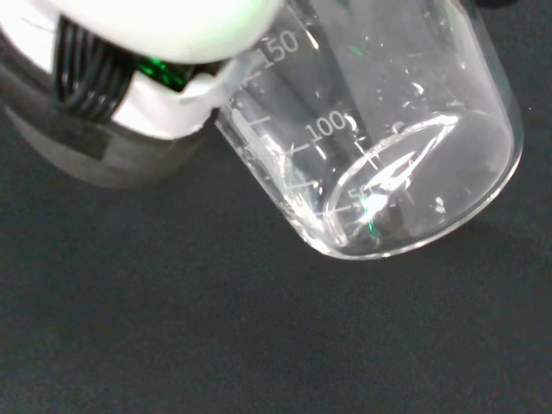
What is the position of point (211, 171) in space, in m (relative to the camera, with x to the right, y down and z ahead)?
(-0.030, -0.017, 0.241)

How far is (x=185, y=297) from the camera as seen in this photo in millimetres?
223

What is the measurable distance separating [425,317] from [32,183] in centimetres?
18.1

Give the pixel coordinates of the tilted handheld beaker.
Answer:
[379, 147]

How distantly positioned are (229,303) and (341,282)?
1.97 inches

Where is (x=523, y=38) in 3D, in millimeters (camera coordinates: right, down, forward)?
(132, -91, 286)

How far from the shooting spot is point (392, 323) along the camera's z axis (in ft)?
0.762

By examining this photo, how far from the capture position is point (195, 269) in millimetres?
227

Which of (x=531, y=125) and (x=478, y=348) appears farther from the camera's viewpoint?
(x=531, y=125)

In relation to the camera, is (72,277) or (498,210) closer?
(72,277)

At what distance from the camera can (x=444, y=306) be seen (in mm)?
238

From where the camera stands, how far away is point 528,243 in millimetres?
252

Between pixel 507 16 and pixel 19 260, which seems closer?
pixel 19 260

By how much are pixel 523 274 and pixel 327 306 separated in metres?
0.095

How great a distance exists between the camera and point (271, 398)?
216 millimetres

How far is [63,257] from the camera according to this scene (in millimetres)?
221

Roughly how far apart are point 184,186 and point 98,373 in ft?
0.278

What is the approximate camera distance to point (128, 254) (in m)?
0.225
